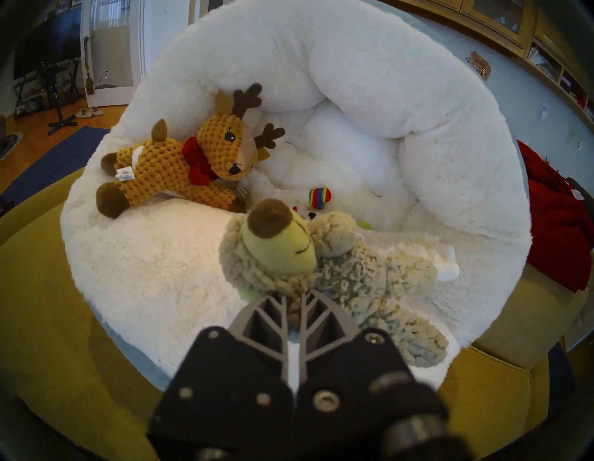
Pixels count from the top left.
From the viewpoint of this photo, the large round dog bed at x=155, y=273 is 6.5 inches away.
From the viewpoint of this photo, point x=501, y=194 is 7.1 inches away.
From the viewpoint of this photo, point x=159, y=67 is 8.2 inches away.
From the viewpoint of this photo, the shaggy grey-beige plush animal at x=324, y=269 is 4.4 inches away.
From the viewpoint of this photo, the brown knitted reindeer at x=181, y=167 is 8.5 inches away.
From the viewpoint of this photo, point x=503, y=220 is 7.4 inches away.
